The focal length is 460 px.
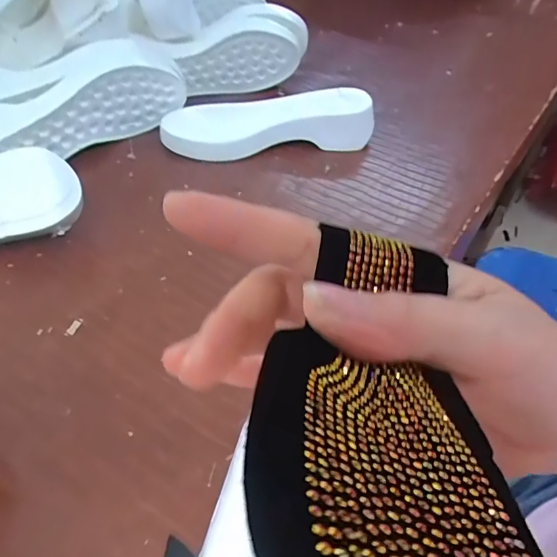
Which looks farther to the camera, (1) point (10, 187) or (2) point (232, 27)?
(2) point (232, 27)

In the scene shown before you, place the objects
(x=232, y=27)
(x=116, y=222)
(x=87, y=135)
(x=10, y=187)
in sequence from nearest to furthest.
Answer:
(x=10, y=187) → (x=116, y=222) → (x=87, y=135) → (x=232, y=27)

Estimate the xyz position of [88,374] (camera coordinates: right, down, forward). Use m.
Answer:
(-0.142, 0.072, 0.347)

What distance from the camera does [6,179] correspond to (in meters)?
0.390

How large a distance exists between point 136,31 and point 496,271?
1083mm

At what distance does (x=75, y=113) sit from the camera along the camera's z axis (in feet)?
1.589

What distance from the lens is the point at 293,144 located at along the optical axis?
54.9 centimetres

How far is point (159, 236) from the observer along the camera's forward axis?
1.478 ft

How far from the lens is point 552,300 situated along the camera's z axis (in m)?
1.265

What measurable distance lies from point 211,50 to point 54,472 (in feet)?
1.606

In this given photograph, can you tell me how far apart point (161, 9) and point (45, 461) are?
0.486 metres

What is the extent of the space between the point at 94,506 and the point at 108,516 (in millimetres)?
11

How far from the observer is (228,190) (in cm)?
50.7

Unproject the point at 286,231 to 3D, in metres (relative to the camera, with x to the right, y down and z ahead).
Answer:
(0.002, -0.015, 0.148)

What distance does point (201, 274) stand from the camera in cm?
42.0

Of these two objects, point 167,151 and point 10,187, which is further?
point 167,151

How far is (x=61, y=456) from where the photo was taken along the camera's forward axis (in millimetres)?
304

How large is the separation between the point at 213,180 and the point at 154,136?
0.099 m

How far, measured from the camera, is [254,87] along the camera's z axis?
0.625 m

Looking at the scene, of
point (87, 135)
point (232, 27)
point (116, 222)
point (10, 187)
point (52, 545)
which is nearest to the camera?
point (52, 545)

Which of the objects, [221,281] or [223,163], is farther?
[223,163]

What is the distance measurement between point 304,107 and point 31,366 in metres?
0.424

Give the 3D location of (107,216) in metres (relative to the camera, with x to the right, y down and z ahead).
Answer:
(-0.172, -0.062, 0.466)
